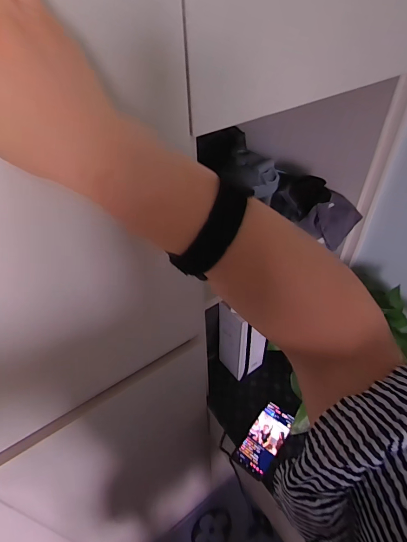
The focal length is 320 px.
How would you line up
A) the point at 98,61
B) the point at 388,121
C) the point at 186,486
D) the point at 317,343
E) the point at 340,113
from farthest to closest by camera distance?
the point at 186,486, the point at 340,113, the point at 388,121, the point at 98,61, the point at 317,343

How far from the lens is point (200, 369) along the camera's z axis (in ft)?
2.347

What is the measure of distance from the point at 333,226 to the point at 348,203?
0.066 metres

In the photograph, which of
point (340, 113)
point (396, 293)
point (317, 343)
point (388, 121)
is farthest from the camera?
point (396, 293)

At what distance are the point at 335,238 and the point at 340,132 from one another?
23.6 cm

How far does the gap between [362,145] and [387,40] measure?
0.602 feet

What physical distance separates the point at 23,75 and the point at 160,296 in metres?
0.404

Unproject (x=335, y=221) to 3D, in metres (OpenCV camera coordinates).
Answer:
(0.307, -0.115, 0.753)

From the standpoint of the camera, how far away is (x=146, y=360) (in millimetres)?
592

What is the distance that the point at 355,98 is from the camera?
66.8 cm

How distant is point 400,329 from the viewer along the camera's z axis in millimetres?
729

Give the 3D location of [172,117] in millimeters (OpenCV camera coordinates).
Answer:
(-31, -153, 323)

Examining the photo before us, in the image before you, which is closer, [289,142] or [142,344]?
[142,344]

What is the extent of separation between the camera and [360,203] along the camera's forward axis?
76.3 centimetres

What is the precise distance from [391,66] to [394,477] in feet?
2.085

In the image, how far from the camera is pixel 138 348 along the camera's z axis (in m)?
0.571

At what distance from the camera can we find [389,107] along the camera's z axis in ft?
2.024

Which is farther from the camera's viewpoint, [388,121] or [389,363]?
[388,121]

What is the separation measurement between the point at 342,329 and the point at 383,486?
0.095 metres

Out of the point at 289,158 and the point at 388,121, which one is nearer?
the point at 388,121

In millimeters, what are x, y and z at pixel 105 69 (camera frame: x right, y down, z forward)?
(-82, -167, 269)

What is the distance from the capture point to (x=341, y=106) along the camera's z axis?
695 millimetres

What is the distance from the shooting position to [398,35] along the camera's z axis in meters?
0.548
